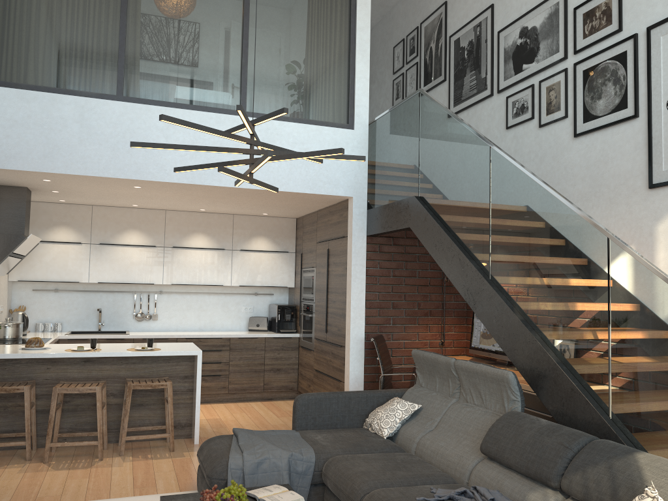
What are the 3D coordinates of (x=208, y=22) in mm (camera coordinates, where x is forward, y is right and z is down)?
(5597, -1215, -2206)

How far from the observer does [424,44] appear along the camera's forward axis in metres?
7.50

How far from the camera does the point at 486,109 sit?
20.1 ft

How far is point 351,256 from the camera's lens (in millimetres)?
5923

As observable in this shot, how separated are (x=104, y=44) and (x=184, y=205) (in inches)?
83.3

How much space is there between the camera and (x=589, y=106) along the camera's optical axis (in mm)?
4736

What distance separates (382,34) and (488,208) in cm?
564

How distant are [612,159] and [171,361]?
4.22 meters

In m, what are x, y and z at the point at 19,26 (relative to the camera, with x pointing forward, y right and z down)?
(5.03, -2.73, -1.95)

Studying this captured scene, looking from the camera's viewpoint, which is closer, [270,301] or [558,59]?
[558,59]

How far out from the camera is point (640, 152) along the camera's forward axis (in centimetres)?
426

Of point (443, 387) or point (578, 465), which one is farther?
point (443, 387)

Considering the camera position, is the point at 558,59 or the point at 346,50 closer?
the point at 558,59

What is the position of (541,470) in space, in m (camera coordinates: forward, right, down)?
(2.83, 1.01, 1.08)

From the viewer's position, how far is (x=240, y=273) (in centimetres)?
761

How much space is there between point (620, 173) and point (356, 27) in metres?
3.11

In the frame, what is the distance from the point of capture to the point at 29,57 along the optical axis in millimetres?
5045

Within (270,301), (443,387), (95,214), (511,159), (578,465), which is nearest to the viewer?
(578,465)

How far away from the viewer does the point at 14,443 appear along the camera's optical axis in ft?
15.3

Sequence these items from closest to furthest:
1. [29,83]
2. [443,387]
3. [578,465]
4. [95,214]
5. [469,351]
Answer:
[578,465] → [443,387] → [29,83] → [469,351] → [95,214]

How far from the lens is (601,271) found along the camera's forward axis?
3.06 m

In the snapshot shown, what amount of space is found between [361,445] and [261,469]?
721 millimetres

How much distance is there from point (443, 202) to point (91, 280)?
4.54 metres
